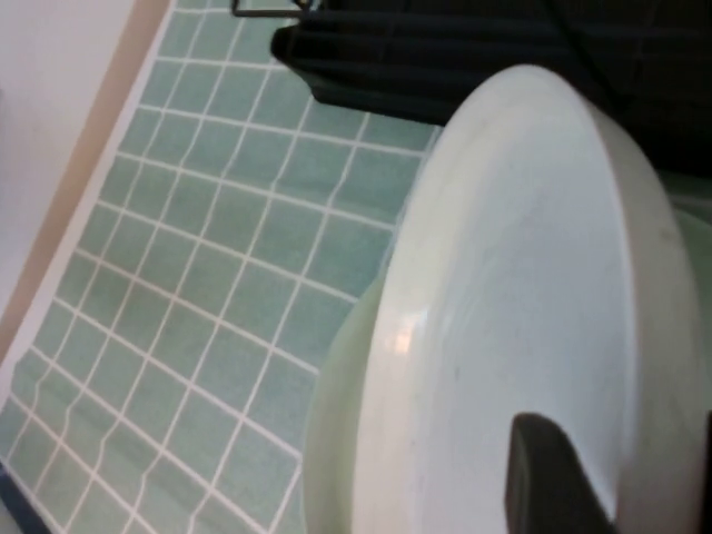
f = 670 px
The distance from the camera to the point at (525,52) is 30 centimeters.
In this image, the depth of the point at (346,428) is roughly 30 centimeters.
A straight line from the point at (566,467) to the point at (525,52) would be 25 centimeters long.
